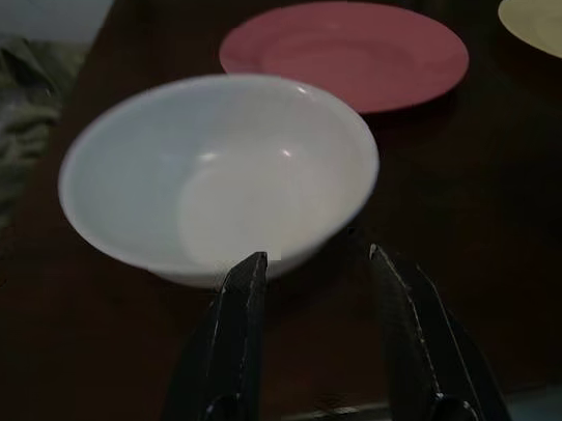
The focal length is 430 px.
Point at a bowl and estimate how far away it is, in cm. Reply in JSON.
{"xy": [208, 171], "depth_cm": 26.5}
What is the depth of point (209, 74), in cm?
36.9
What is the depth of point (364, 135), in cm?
22.8
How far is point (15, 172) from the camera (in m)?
0.740
